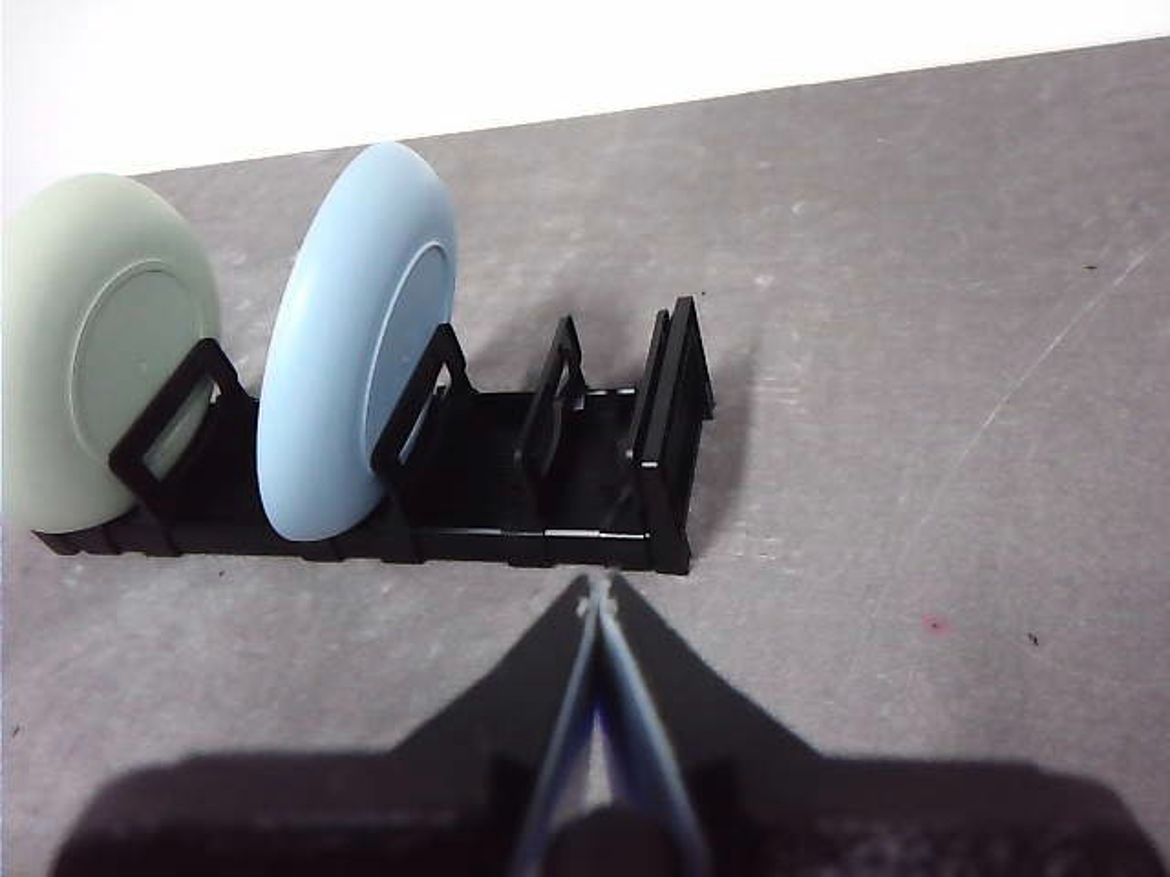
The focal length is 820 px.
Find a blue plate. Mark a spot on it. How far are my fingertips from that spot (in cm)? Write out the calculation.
Where the fingertips would meet: at (599, 595), depth ~ 13.4 cm
Blue plate: at (372, 284), depth ~ 33.5 cm
Ahead = object depth - fingertip depth = 33.5 - 13.4 = 20.1 cm
Right of the fingertips ~ -9.2 cm
Down from the fingertips ~ -8.8 cm
Distance = sqrt(ahead**2 + right**2 + down**2) = sqrt(20.1**2 + (-9.2)**2 + (-8.8)**2) = 23.8 cm
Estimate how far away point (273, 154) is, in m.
0.886
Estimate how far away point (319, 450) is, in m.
0.344
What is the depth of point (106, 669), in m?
0.437
